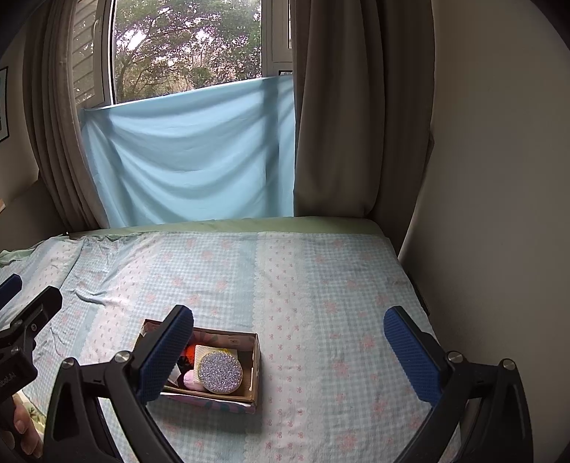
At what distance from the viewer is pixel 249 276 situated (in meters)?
0.76

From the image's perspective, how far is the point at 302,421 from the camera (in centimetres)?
37.8

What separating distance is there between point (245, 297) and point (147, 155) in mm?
948

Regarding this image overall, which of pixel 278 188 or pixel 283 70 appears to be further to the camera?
pixel 278 188

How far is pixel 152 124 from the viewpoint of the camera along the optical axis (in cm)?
93.1

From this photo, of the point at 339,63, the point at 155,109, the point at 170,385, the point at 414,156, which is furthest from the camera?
the point at 155,109

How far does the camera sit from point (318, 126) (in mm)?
795

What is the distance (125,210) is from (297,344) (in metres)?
1.34

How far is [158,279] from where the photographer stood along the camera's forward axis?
0.73m

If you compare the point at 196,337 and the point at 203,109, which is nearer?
the point at 196,337

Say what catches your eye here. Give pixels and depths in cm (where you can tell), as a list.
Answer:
- wall (508, 213)
- box (254, 364): 42.7 cm

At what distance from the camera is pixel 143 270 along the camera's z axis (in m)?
0.77

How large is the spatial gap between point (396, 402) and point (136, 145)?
1.53 meters

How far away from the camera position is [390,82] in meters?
0.67

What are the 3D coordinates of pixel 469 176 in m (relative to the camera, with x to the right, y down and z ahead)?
(0.611, -0.193, 0.552)

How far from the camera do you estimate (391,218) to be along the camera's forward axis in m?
0.99

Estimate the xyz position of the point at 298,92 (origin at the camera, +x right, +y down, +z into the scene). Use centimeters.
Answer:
(4.8, -53.6, 75.1)

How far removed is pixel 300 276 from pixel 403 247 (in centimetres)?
63.1
